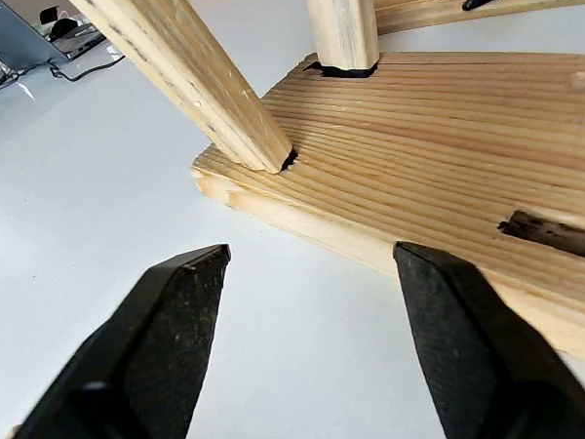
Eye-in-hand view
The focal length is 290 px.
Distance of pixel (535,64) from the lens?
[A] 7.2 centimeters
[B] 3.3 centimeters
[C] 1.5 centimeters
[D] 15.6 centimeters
[D] 15.6 centimeters
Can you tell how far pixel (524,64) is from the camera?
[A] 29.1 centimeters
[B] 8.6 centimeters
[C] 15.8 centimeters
[C] 15.8 centimeters
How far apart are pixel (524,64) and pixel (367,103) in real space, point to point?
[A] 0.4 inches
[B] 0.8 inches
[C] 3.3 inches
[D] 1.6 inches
[C] 3.3 inches
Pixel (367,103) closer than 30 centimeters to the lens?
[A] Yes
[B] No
[A] Yes
